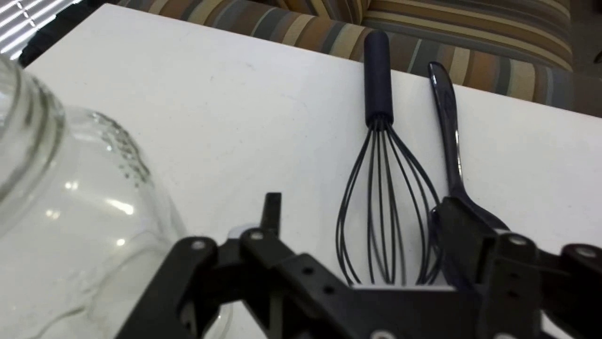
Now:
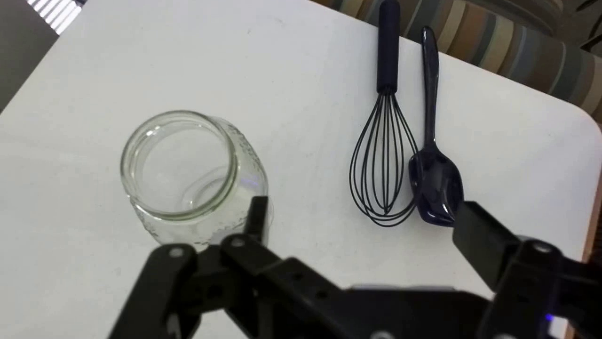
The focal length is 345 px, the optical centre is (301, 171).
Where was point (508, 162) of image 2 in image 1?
[584, 212]
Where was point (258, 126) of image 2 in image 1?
[208, 180]
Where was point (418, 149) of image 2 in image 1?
[439, 198]
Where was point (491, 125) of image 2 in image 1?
[541, 163]
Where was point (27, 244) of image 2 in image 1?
out of view
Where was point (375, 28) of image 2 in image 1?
[361, 64]
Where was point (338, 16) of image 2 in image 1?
[317, 56]
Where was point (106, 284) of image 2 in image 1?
out of view
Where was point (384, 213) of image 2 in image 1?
hidden
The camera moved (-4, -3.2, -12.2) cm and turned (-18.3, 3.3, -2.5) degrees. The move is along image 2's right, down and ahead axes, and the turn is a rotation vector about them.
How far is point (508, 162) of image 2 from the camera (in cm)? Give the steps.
Same point in image 1: (584, 212)
Lens distortion: small
Corrected for the turn = (584, 212) rotated by (18.3, -3.3, 2.5) degrees = (555, 113)
Shift in y = 113 - 162 = -49 px
Pixels from centre = 113 - 171 = -58 px
Depth = (focal length * move down - pixels from centre * move ahead) / shift = (345 * (-3.2) - (-58) * (-12.2)) / (-49) = (-1104 - 707.6) / (-49) = -1811.6 / (-49) = 37.0 cm
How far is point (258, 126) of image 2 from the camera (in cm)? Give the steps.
Same point in image 1: (208, 180)
Lens distortion: small
Corrected for the turn = (208, 180) rotated by (18.3, -3.3, 2.5) degrees = (183, 61)
Shift in x = 183 - 258 = -75 px
Pixels from centre = 183 - 301 = -118 px
Depth = (focal length * move right - pixels from centre * move ahead) / shift = (345 * (-4) - (-118) * (-12.2)) / (-75) = (-1380 - 1439.6) / (-75) = -2819.6 / (-75) = 37.6 cm
